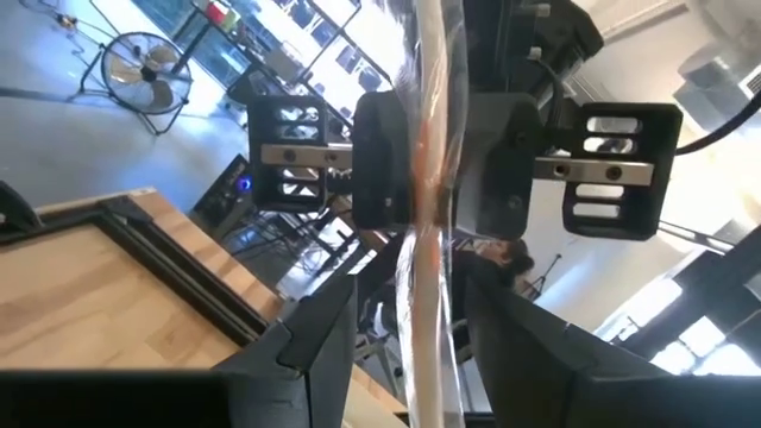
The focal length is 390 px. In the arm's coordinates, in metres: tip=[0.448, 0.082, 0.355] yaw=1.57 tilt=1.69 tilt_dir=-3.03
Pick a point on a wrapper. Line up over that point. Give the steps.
Wrapper: at (428, 358)
Where the gripper would land: (414, 288)
Gap right in the picture ≈ 0.016 m
Gap up in the picture ≈ -0.004 m
Picture right, in the arm's axes = (cos(yaw), sin(yaw)) = (cos(1.57), sin(1.57)) = (0.001, 1.000)
Picture up, in the arm's axes = (-sin(yaw), cos(yaw)) = (-1.000, 0.001)
Move = gap right × picture right + gap up × picture up = 0.016 × (0.001, 1.000) + (-0.004) × (-1.000, 0.001) = (0.004, 0.016) m
New position = tip + move = (0.448, 0.082) + (0.004, 0.016) = (0.452, 0.098) m
Distance to move = √(0.004² + 0.016²) = 0.016 m
Lined up before moving (within 0.02 m)? 0.016 < 0.02, so yes
